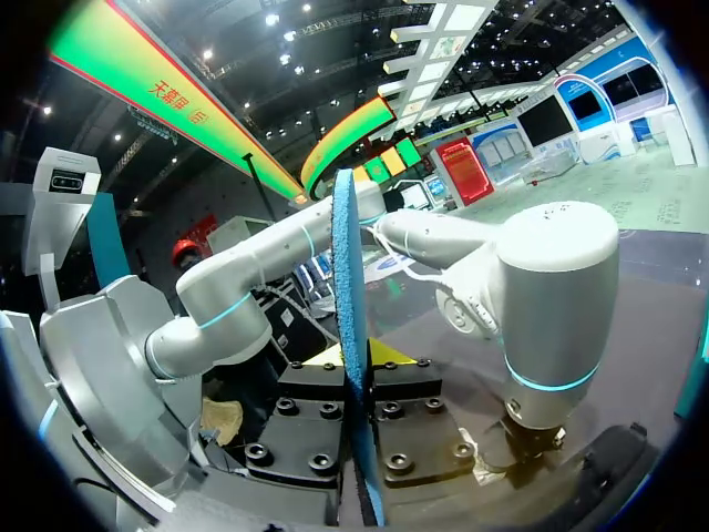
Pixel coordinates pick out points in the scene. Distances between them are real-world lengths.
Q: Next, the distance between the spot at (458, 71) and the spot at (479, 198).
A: 15.8 feet.
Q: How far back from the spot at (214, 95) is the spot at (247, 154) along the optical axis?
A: 7.4 feet.
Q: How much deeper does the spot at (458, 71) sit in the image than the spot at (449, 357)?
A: 17.3 feet.
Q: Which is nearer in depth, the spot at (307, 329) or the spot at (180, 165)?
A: The spot at (307, 329).
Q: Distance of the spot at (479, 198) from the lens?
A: 23.2 feet.
